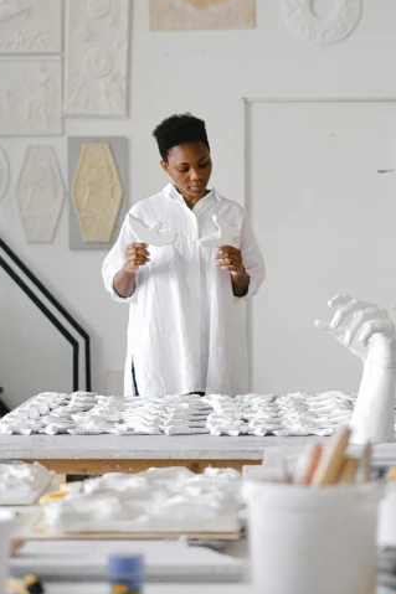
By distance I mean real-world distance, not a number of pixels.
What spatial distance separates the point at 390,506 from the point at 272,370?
4.70 m

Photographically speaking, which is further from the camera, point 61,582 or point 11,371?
point 11,371

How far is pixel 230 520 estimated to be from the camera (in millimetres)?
1571

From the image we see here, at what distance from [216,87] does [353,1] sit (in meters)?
0.94

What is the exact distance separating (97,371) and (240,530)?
4693 millimetres

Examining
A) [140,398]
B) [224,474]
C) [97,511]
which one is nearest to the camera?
[97,511]

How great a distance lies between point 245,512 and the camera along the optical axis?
5.43 ft

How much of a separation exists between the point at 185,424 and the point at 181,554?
1.34 metres

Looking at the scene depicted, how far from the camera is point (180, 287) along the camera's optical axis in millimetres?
3853

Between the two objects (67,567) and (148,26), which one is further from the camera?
(148,26)

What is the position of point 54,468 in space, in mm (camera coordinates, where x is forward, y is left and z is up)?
(2500, 335, -398)

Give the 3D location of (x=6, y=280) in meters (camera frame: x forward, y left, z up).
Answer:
(6.25, 1.12, 0.10)

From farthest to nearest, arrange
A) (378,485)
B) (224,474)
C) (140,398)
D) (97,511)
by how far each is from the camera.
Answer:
(140,398)
(224,474)
(97,511)
(378,485)

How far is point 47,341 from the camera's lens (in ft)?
20.4

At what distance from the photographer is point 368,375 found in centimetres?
232

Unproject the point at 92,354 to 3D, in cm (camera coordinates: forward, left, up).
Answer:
(617, 61, -33)

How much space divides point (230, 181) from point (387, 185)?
3.01 feet

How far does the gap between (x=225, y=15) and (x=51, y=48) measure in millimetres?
1049

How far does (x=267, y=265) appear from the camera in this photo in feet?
20.0

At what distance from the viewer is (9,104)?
622cm

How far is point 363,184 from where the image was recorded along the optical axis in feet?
20.0

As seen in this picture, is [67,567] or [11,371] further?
[11,371]

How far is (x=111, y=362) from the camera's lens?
243 inches
